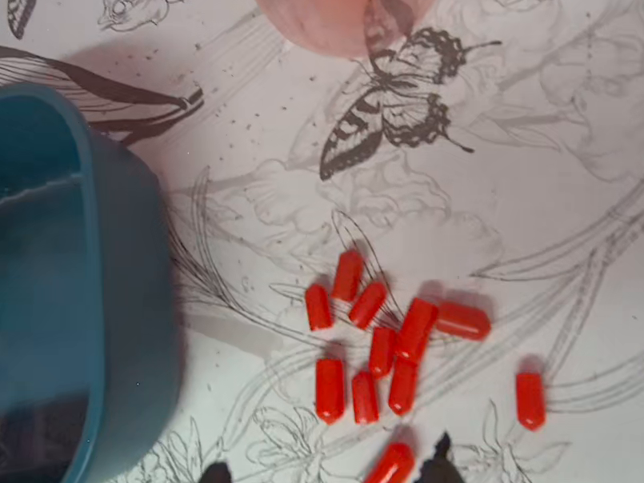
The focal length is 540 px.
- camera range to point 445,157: 0.22 m
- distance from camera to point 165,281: 0.25 m
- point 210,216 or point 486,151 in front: point 486,151
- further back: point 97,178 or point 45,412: point 45,412
